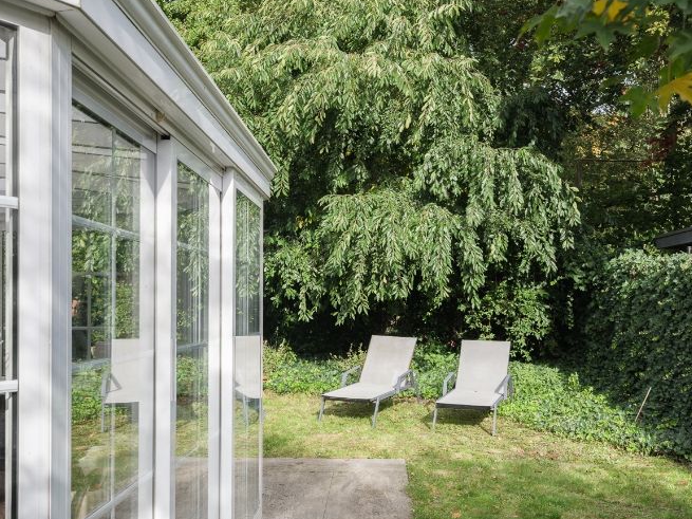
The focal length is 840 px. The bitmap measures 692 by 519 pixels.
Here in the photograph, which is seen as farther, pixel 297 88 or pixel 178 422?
pixel 297 88

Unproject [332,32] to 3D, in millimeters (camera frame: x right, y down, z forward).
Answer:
(-177, -3018, 11186)

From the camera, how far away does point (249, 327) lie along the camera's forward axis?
536 cm

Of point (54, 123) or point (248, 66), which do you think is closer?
point (54, 123)

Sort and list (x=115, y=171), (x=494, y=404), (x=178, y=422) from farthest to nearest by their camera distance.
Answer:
(x=494, y=404)
(x=178, y=422)
(x=115, y=171)

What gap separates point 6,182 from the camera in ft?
6.43

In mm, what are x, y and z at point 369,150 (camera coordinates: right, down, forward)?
(319, -1469, 11345)

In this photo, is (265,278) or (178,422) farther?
(265,278)

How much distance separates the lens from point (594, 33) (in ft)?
4.96

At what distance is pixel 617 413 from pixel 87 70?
25.9 ft

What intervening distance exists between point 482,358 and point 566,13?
8.77m

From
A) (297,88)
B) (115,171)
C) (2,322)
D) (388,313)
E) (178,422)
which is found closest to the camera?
(2,322)

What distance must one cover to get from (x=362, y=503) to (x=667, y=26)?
16.9 ft

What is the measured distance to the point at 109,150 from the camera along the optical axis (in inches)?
108

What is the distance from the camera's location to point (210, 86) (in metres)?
3.60

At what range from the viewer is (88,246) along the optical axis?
249cm

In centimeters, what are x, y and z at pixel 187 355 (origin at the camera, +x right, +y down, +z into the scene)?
(-68, 41, 371)

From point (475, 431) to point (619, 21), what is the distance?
7.97 metres

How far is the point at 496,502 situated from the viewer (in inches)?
252

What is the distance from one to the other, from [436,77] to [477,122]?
0.77 m

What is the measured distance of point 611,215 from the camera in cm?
1642

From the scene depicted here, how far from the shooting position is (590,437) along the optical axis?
28.1 feet

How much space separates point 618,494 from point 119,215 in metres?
5.16
